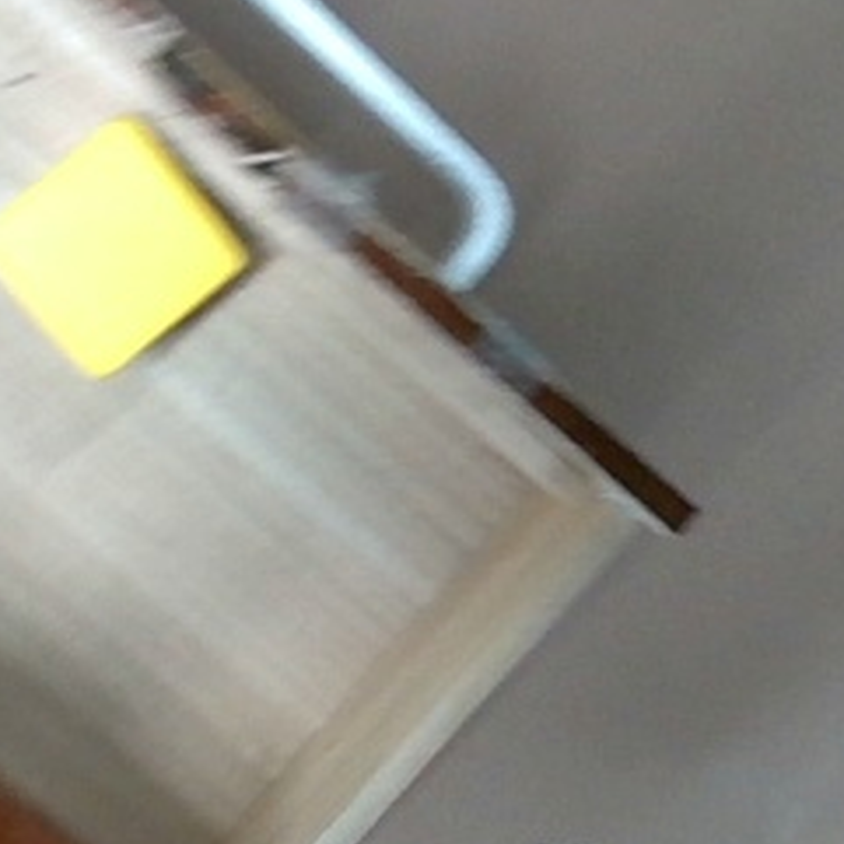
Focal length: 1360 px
**Question:** Does a tool sliding straight from the yellow block seen at column 113, row 246 to the white handle move toward the image's left edge? Answer in JSON.
**Answer:** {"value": "no"}

**Question:** Which side of the white handle, left or right from the camera's view, is farther from the yellow block seen at column 113, row 246 for a hand to reach in? Answer in JSON.
**Answer:** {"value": "right"}

